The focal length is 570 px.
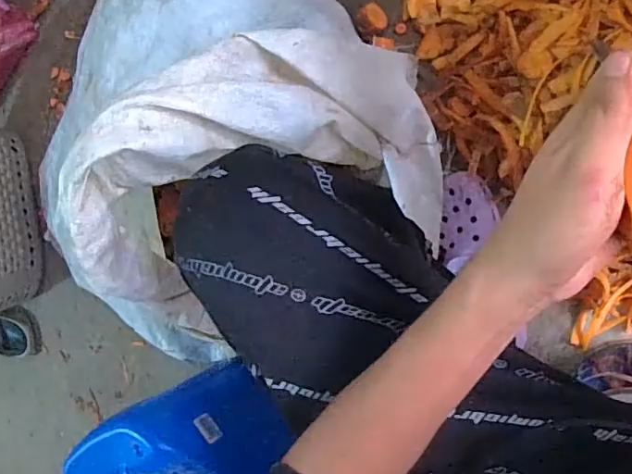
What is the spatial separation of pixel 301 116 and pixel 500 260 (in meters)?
0.317

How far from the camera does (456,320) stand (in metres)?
0.263

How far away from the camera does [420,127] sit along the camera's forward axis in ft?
1.911

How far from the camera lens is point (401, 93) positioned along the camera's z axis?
0.564 m

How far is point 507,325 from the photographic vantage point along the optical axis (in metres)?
0.259

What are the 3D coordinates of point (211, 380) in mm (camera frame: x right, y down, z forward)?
(-127, 158, 636)

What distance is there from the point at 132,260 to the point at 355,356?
13.31 inches

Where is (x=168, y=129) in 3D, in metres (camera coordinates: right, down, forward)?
(-0.138, -0.094, 0.501)

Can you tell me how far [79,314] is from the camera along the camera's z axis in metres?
1.106

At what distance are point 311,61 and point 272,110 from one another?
6.2cm

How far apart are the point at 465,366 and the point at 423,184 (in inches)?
14.38

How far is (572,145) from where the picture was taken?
218mm

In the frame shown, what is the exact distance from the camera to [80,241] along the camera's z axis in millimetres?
504

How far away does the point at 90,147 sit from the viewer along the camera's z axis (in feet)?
1.548

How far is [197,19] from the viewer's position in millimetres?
721

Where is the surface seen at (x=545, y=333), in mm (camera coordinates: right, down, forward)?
(286, 123, 670)
